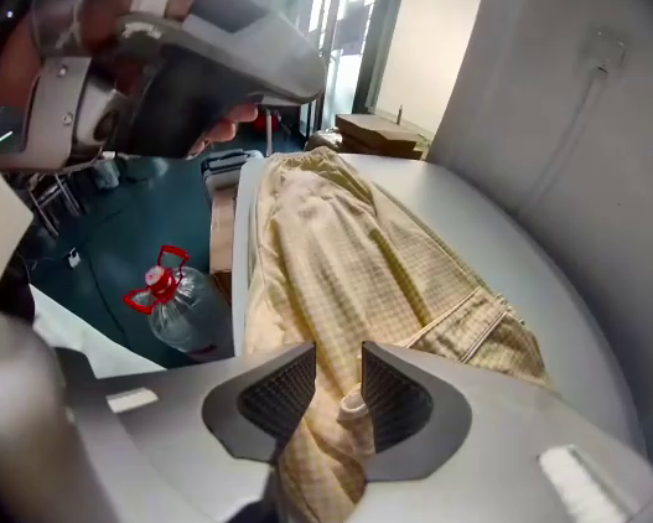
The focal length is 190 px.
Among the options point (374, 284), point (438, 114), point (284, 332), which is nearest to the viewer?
point (284, 332)

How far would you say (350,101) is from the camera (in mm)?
1204

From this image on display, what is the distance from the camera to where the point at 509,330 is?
0.422ft

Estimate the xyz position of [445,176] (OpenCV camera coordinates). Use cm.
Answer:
(33.2, -23.8, 43.3)

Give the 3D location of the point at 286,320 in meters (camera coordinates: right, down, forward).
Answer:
(-0.033, 0.048, 0.150)

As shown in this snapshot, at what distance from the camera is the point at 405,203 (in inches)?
11.80

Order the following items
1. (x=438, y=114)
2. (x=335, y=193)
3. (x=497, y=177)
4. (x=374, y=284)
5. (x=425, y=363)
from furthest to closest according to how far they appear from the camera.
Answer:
(x=438, y=114) > (x=497, y=177) > (x=335, y=193) > (x=374, y=284) > (x=425, y=363)

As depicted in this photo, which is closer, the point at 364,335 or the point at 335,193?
the point at 364,335

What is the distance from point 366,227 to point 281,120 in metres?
3.039

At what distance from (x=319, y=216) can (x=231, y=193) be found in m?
0.582

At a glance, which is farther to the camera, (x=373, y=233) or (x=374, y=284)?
(x=373, y=233)

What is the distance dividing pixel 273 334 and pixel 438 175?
1.763 ft

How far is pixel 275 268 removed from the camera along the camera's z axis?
17.2 centimetres

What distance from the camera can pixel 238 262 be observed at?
0.626 feet

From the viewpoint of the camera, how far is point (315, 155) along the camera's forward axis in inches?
12.57

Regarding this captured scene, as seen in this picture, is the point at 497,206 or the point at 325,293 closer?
the point at 325,293

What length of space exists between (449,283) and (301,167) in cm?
28.7

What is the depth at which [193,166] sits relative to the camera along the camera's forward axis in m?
1.733

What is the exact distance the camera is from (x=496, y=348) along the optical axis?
12.4 cm

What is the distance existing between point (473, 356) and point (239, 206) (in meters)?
0.319

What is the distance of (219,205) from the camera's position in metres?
0.603

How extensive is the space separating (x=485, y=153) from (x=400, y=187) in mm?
347

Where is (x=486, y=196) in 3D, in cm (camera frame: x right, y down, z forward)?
(44.8, -18.1, 40.1)
